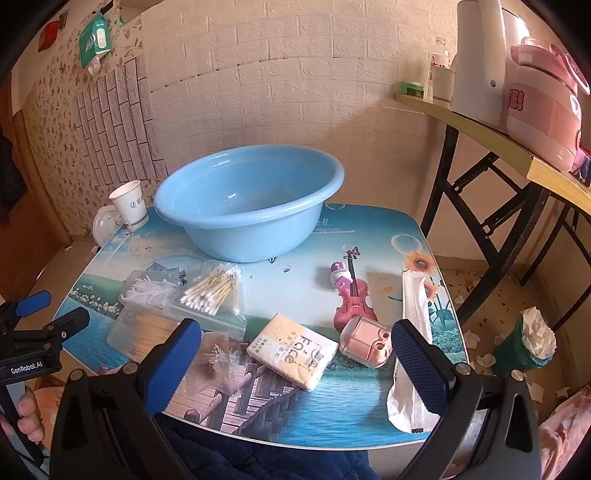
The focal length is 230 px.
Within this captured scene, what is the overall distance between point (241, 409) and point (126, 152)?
113.9 cm

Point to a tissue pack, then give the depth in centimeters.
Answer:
(291,350), 17.4 centimeters

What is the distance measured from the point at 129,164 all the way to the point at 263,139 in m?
0.703

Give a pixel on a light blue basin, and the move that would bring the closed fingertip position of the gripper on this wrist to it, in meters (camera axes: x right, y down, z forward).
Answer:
(244, 203), offset (-0.091, -0.125, 0.255)

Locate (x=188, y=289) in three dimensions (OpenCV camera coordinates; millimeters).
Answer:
(-108, 36, 207)

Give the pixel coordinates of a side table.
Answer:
(480, 129)

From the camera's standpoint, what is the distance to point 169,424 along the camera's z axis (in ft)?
0.441

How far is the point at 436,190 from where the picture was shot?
60.6 cm

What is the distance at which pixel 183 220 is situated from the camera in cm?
19.3

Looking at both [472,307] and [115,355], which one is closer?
[115,355]

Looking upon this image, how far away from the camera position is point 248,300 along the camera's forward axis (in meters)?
0.241

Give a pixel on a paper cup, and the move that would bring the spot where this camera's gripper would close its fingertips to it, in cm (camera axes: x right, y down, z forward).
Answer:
(129, 204), offset (-31.2, -12.8, 20.2)

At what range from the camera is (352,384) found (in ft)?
0.550

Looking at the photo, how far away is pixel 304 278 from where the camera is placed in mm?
263

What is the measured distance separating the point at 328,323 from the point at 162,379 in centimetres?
17.6

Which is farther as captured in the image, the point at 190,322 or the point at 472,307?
the point at 472,307

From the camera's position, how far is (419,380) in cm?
7.1

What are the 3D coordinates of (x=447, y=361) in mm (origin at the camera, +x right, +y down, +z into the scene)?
(57, 40, 64)

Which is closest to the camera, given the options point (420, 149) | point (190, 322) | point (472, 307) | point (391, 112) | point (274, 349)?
point (190, 322)

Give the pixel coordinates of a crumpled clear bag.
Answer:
[217,361]

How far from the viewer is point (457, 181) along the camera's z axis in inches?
19.35

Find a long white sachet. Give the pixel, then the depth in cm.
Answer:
[416,298], 21.2 cm

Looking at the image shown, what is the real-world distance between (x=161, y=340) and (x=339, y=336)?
180 millimetres
